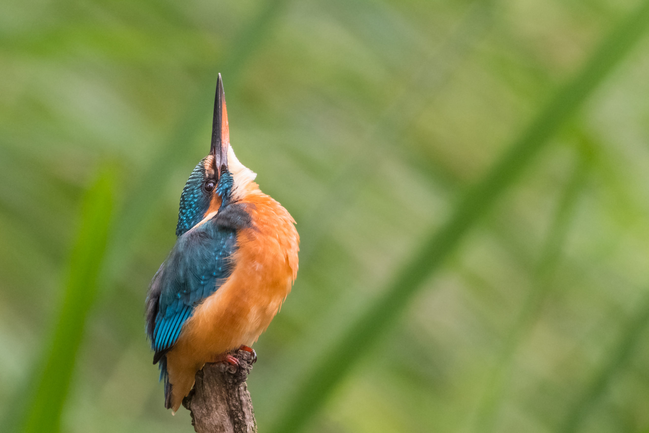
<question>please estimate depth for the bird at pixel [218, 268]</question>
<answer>About 42.4 centimeters.</answer>
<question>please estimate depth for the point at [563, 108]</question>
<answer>About 24.5 centimeters.</answer>
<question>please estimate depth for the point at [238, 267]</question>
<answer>About 42.2 centimeters.</answer>
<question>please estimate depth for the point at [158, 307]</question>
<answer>About 42.7 centimeters.</answer>
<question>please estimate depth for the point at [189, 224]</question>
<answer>About 44.7 centimeters.</answer>
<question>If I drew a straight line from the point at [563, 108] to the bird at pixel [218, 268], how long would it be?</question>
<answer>About 21.6 centimeters.</answer>
